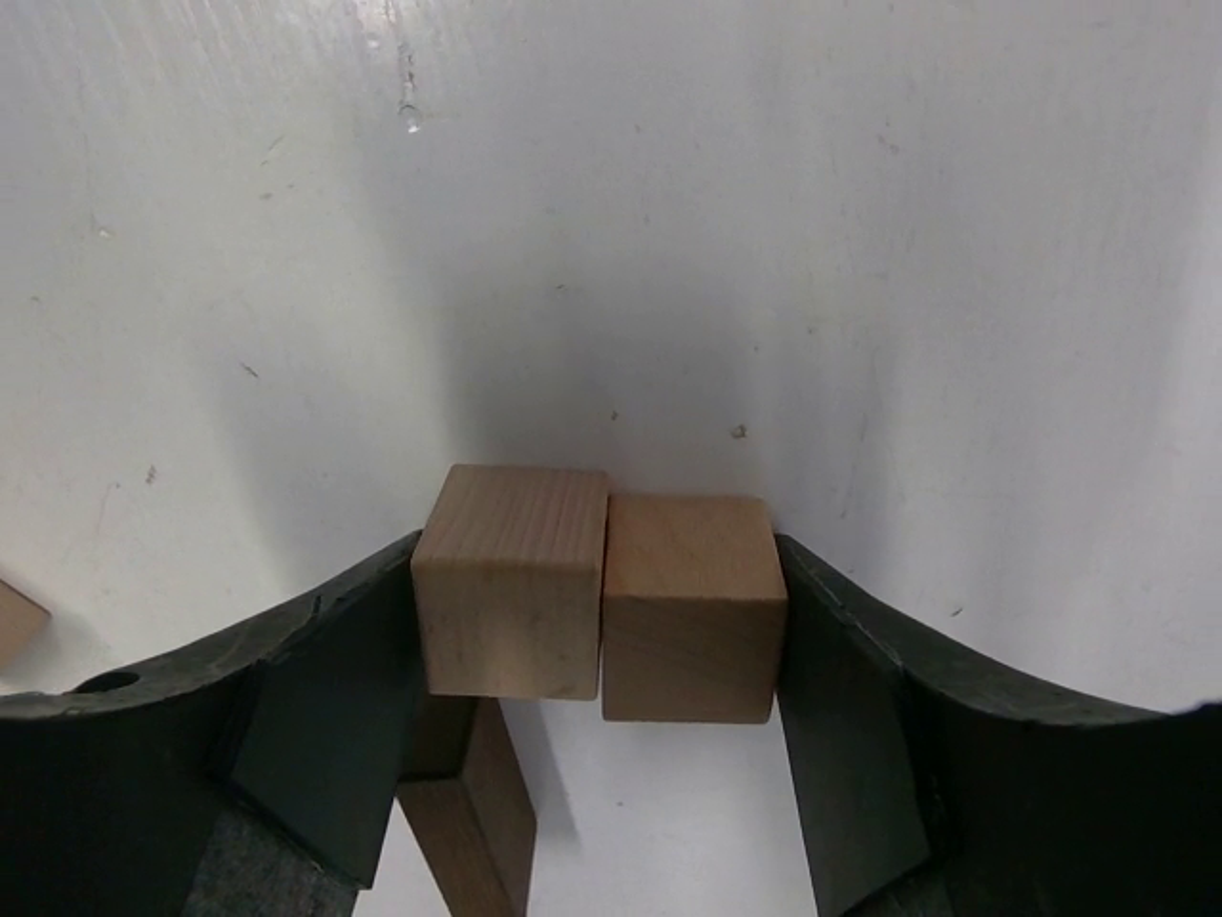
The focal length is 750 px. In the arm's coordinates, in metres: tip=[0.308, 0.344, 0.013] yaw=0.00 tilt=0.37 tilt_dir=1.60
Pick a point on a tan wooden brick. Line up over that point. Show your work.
Tan wooden brick: at (468, 812)
Going straight down, the gripper lands at: (599, 547)
Error right in the picture ≈ -0.025 m
Error up in the picture ≈ -0.044 m
Picture right, in the arm's axes = (cos(yaw), sin(yaw)) = (cos(0.00), sin(0.00)) = (1.000, 0.000)
Picture up, in the arm's axes = (-sin(yaw), cos(yaw)) = (0.000, 1.000)
Move = error right × picture right + error up × picture up = -0.025 × (1.000, 0.000) + (-0.044) × (0.000, 1.000) = (-0.025, -0.044) m
New position = tip + move = (0.308, 0.344) + (-0.025, -0.044) = (0.283, 0.300) m
Length of the move = √((-0.025)² + (-0.044)²) = 0.051 m
Lined up before moving (within 0.02 m)? 0.051 ≥ 0.02, so no
